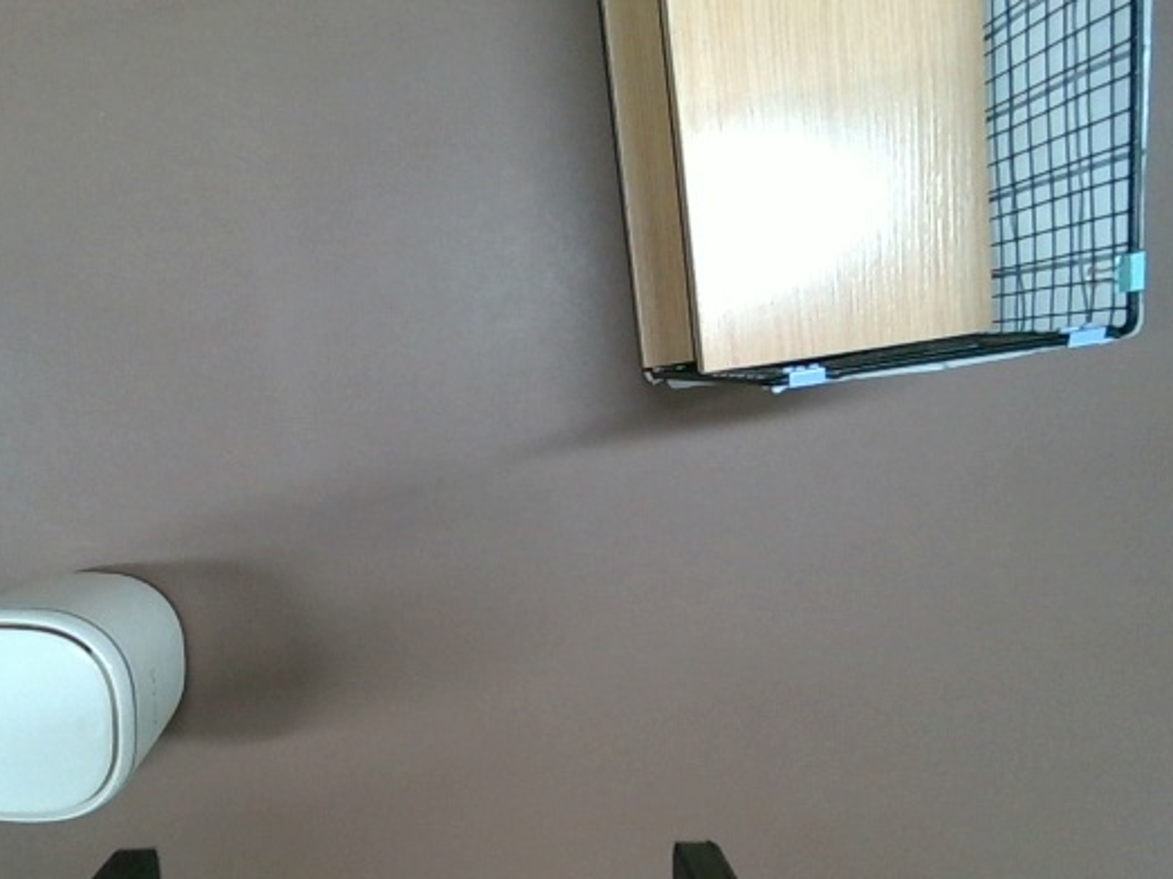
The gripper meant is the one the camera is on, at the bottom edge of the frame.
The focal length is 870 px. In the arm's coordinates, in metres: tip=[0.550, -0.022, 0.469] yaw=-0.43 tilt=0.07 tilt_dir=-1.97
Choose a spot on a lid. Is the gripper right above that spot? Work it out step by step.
Lid: at (10, 705)
Where the gripper would land: (468, 486)
Error right in the image ≈ -0.266 m
Error up in the image ≈ -0.103 m
Image right, in the arm's axes = (cos(yaw), sin(yaw)) = (cos(-0.43), sin(-0.43)) = (0.909, -0.417)
Image up, in the arm's axes = (-sin(yaw), cos(yaw)) = (0.417, 0.909)
Move = error right × image right + error up × image up = -0.266 × (0.909, -0.417) + (-0.103) × (0.417, 0.909) = (-0.285, 0.017) m
Goal = tip + move = (0.550, -0.022) + (-0.285, 0.017) = (0.265, -0.005) m
Length of the move = √((-0.285)² + 0.017²) = 0.286 m
Lined up (within 0.02 m)? 0.286 ≥ 0.02, so no
